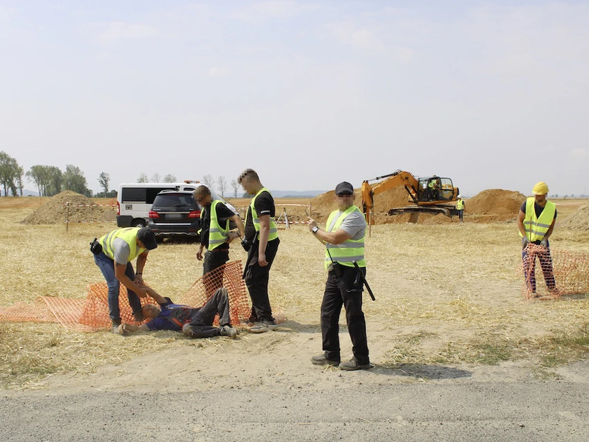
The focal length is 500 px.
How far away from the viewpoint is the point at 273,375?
454cm

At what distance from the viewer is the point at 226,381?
4.41m

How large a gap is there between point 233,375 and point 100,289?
2.89 m

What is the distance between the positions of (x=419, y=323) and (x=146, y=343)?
329 centimetres

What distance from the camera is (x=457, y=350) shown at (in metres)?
5.07

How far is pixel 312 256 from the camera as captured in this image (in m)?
13.5

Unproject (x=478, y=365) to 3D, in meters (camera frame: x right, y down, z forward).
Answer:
(1.73, 1.36, 4.70)

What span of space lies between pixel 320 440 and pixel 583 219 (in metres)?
22.1

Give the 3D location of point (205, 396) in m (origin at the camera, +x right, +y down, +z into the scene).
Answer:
(-0.72, 1.43, 4.06)

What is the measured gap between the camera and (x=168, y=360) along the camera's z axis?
4.93 metres

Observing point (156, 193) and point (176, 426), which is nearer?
point (176, 426)

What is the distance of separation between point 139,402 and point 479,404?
2.67m

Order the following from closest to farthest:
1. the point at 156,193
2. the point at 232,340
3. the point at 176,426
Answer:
the point at 176,426
the point at 232,340
the point at 156,193

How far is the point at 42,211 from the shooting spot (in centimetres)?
2813

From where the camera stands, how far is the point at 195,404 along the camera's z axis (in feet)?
12.8

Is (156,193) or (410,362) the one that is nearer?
(410,362)

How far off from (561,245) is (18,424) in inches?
606

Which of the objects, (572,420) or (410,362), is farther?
(410,362)

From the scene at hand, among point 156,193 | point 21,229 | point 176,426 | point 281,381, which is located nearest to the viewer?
point 176,426

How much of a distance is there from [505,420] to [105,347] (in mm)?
3947

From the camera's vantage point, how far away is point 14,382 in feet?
14.4

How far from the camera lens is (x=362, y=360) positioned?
460 cm

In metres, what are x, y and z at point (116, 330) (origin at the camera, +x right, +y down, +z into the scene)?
(-2.08, 1.28, 5.83)
